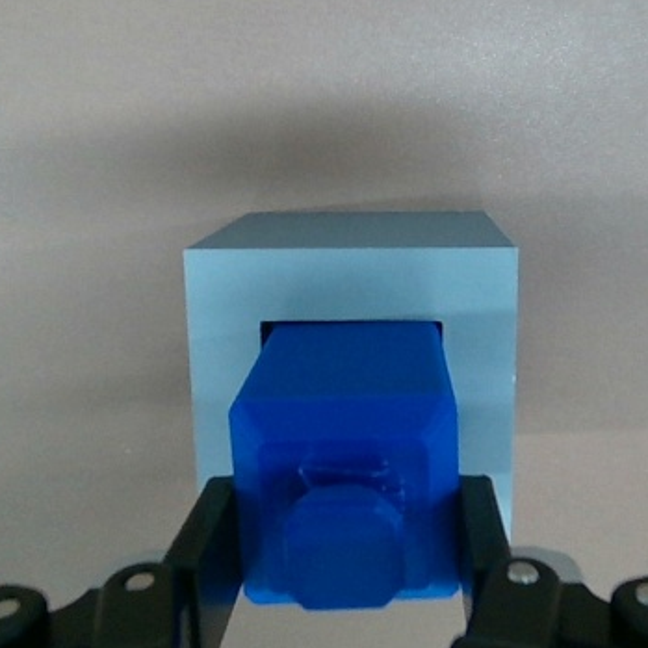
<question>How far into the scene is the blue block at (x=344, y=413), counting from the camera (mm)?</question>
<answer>140</answer>
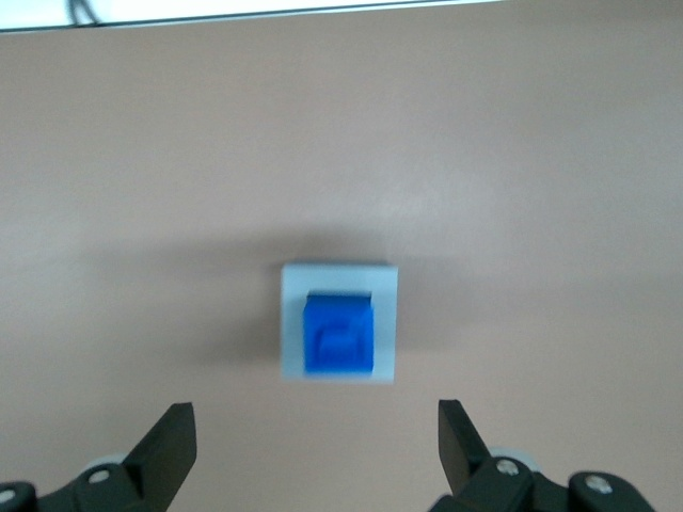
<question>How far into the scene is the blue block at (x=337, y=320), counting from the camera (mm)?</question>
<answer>294</answer>
